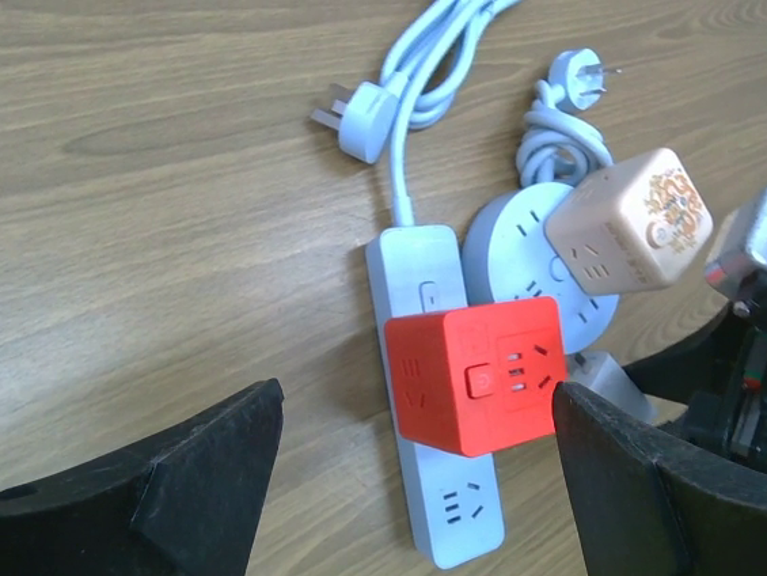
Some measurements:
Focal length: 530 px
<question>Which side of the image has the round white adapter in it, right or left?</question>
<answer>right</answer>
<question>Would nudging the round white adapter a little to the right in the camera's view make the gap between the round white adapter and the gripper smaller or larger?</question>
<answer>larger</answer>
